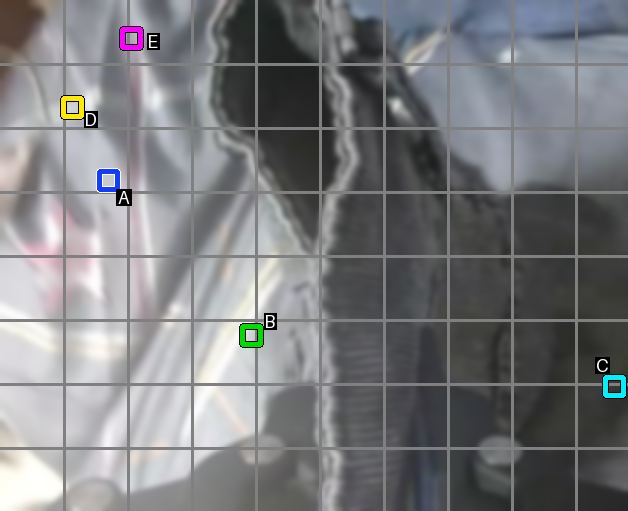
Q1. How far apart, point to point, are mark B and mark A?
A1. 187 millimetres.

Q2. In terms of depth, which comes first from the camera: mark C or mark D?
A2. Mark C.

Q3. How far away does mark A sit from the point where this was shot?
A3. 431 millimetres.

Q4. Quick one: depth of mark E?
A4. 442 millimetres.

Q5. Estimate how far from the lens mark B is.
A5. 351 millimetres.

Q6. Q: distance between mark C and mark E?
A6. 445 millimetres.

